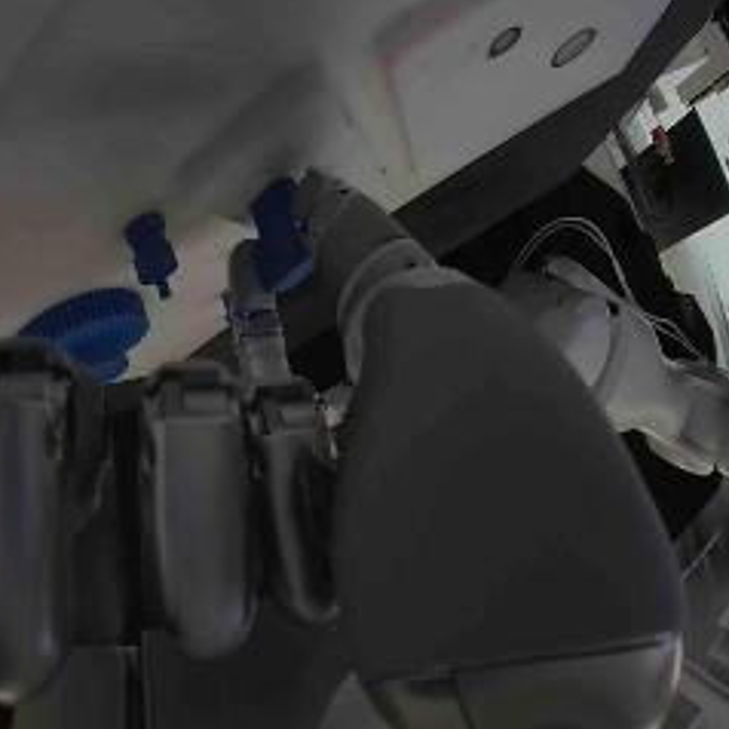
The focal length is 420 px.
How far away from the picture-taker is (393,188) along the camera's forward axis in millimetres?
211

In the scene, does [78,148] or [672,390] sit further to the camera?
[672,390]

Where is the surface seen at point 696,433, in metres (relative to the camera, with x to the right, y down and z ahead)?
(0.426, 0.076, 0.429)

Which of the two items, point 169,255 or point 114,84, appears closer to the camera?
point 114,84

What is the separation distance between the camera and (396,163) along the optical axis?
7.09 inches

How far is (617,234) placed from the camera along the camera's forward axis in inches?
52.19

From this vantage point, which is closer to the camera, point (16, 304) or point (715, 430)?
point (16, 304)

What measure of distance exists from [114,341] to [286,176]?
0.303 ft

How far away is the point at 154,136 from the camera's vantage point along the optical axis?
0.088 m

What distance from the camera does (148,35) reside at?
0.061 m

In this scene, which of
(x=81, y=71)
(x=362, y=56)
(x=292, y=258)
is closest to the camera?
(x=81, y=71)

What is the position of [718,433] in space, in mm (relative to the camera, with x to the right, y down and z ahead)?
(458, 78, 418)

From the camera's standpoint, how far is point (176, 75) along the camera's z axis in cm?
7.5

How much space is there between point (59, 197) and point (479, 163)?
10.36 inches

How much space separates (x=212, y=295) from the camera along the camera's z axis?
0.224 metres

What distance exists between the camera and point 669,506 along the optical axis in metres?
1.223

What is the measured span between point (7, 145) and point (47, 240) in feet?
0.141

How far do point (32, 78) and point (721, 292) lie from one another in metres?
3.914

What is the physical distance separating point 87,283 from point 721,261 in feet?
13.019

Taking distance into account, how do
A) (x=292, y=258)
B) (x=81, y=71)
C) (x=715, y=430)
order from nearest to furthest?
(x=81, y=71) < (x=292, y=258) < (x=715, y=430)

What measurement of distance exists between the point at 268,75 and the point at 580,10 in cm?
11.8

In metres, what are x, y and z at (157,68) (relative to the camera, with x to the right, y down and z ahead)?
(-0.043, -0.049, 0.070)

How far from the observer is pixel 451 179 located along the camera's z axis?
0.276 m
